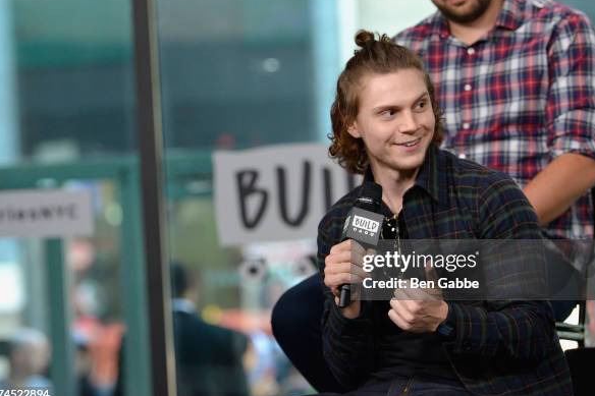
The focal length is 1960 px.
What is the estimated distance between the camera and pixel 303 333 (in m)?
4.25

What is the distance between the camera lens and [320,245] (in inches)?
144

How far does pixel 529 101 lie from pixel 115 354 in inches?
128

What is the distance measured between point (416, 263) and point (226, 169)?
3697 mm

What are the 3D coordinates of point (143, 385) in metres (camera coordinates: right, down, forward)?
(-0.57, 0.69, 7.22)

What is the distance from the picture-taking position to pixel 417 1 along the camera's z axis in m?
5.95

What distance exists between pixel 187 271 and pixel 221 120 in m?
0.57

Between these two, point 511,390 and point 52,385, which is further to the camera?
point 52,385

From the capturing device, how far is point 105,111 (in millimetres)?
7448

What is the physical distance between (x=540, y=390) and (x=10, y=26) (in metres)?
4.71

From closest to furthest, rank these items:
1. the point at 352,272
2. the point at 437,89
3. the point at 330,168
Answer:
the point at 352,272 → the point at 437,89 → the point at 330,168

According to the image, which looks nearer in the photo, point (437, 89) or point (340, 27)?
point (437, 89)

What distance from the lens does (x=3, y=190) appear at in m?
7.18

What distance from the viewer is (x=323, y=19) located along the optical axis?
6.82m

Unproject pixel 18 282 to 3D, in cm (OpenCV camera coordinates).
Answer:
(-104, 32, 734)

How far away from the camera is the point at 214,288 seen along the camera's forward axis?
23.0 feet

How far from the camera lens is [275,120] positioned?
6990 millimetres

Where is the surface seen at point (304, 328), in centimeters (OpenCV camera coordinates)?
(1, 28, 425)

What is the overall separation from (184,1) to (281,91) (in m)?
0.48

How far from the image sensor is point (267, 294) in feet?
22.3

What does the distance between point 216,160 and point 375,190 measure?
12.3 ft

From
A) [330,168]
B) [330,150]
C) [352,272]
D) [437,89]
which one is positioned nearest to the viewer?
[352,272]

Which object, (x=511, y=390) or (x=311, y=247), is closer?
(x=511, y=390)
